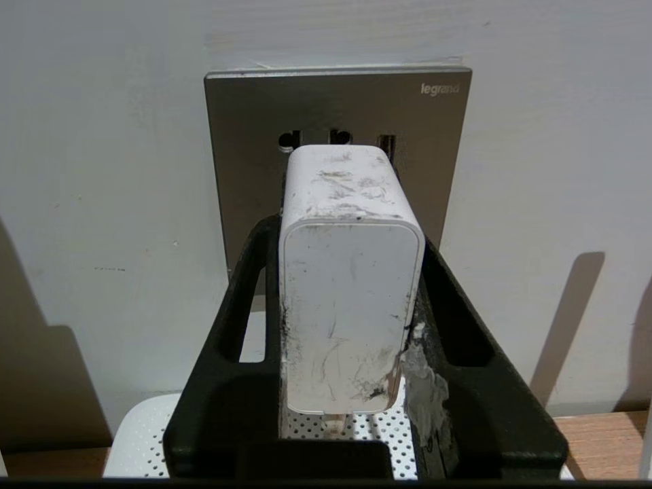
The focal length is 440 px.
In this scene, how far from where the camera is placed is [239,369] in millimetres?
78

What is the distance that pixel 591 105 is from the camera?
0.170 meters

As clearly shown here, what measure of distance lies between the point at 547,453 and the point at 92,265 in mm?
175

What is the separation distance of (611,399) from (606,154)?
0.539 ft

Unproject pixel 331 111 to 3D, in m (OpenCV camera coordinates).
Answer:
(0.002, -0.045, 0.150)

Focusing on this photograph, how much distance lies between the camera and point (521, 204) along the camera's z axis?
18.9 centimetres

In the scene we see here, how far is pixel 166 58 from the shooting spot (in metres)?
0.143

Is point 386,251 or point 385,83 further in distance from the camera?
point 385,83

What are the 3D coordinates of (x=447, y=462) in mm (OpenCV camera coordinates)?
(20, 36, 74)

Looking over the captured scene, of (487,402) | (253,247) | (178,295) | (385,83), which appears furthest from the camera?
(178,295)

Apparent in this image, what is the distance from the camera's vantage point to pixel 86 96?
5.74 inches

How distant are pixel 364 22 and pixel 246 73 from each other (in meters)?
0.042

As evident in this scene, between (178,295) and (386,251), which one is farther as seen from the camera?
(178,295)

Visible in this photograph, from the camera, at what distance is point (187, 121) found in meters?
0.154

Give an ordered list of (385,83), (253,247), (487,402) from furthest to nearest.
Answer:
1. (385,83)
2. (253,247)
3. (487,402)

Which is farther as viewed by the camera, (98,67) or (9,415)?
(9,415)

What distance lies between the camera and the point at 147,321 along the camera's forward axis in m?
0.198

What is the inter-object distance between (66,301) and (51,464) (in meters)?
0.104

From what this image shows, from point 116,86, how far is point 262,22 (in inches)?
2.12

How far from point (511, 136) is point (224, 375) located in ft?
0.476

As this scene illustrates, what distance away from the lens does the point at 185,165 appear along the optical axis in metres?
0.162

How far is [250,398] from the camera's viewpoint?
0.239 feet

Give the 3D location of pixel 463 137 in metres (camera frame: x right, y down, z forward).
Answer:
(0.052, -0.040, 0.170)
